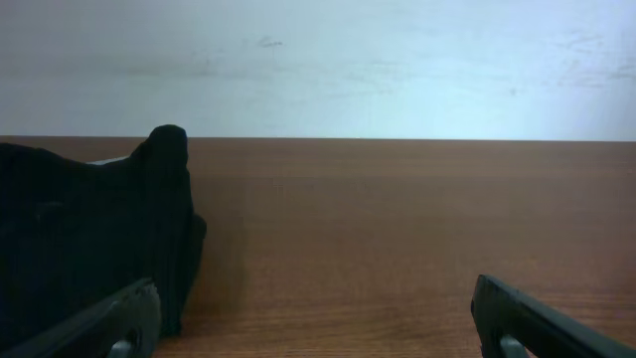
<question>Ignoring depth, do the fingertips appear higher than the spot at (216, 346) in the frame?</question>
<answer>yes</answer>
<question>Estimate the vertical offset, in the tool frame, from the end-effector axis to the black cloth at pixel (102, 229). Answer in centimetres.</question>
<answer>9.5 cm down</answer>
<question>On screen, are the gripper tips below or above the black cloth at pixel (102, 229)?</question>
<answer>below</answer>
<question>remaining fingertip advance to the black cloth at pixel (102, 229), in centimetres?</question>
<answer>16.8 cm</answer>
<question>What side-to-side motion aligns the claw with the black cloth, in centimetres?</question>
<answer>19.5 cm left</answer>
